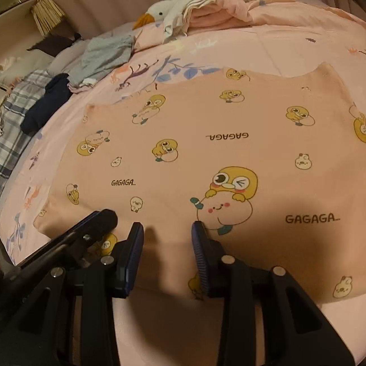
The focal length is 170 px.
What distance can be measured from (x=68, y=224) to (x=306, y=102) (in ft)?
0.900

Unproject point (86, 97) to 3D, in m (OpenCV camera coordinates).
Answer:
(-0.262, -0.240, 0.382)

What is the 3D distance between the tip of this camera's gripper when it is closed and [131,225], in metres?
0.033

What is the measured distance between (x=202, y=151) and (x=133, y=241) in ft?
0.273

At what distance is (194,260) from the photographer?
0.101 meters

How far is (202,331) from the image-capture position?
0.256 ft

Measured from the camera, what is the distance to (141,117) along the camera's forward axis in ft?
0.620

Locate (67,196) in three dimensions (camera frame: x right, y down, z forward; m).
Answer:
(-0.142, 0.016, 0.178)

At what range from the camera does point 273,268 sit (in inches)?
2.68

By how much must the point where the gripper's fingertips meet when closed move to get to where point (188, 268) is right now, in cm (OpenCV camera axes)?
(1.3, 1.7, -2.9)

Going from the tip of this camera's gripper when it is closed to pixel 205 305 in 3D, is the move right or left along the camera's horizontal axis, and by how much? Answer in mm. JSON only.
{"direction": "right", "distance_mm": 25}

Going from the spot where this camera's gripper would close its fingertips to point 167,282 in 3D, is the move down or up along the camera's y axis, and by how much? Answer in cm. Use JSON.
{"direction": "down", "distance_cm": 2.7}

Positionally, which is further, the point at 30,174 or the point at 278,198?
the point at 30,174

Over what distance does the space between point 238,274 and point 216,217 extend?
0.045 m

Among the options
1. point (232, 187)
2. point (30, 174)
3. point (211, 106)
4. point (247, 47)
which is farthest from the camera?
point (30, 174)

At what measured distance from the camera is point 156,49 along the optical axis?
0.363 m

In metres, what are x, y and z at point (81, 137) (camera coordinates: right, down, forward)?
(-0.145, -0.066, 0.212)

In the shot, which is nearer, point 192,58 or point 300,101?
point 300,101

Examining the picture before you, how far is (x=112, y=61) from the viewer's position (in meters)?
0.443

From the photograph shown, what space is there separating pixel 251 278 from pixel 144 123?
175 millimetres

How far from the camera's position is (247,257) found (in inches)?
3.45

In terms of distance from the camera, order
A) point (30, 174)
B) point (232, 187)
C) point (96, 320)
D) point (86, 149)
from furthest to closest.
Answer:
point (30, 174) > point (86, 149) > point (232, 187) > point (96, 320)

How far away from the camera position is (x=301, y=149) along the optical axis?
0.327 feet

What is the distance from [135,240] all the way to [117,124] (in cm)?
16.5

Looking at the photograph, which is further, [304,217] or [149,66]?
[149,66]

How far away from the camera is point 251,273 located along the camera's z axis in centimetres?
7.1

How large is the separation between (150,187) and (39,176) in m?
0.314
